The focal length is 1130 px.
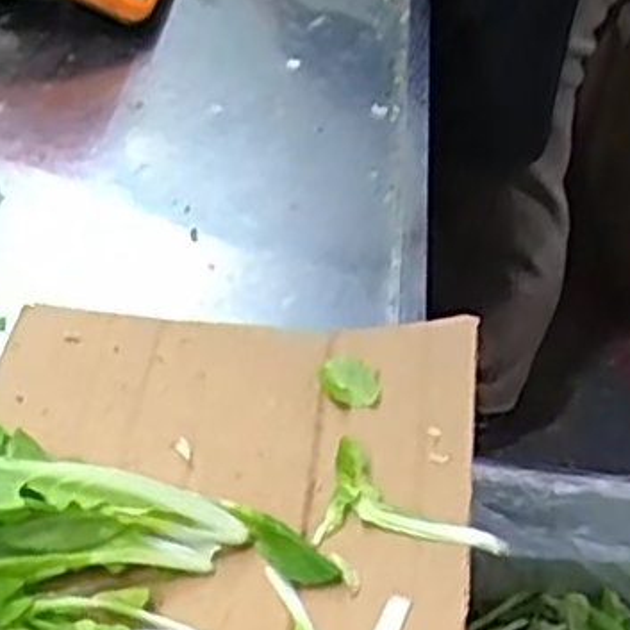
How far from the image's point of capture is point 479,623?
1163mm

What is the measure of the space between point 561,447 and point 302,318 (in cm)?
99.1

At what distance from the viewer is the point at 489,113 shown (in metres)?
1.17

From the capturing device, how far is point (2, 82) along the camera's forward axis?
2.878 ft

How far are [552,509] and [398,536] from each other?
1.763 feet

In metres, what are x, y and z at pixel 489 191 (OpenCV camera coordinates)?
(0.197, -0.138, 1.271)

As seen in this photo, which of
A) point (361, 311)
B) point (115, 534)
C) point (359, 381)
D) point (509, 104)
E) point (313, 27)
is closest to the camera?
point (115, 534)

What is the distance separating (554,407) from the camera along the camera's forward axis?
1.61m

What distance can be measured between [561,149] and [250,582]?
0.81 m

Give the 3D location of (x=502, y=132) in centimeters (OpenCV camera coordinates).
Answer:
(19.8, -19.1, 119.2)

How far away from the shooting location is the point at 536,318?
1.45 m

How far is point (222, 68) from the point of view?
0.90 meters

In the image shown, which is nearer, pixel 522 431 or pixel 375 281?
pixel 375 281

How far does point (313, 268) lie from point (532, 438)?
0.94m

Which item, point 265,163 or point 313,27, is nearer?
point 265,163

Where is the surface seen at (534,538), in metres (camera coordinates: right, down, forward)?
(0.208, 0.212, 1.059)

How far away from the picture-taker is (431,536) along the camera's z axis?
56.3cm

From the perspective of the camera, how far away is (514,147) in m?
1.22

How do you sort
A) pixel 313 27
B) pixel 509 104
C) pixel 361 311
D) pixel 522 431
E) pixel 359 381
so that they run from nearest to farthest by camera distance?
pixel 359 381 → pixel 361 311 → pixel 313 27 → pixel 509 104 → pixel 522 431

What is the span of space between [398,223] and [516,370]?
793mm

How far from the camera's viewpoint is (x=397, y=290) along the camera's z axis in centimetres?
72.5

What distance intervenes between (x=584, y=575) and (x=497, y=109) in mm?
478

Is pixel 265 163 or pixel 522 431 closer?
pixel 265 163
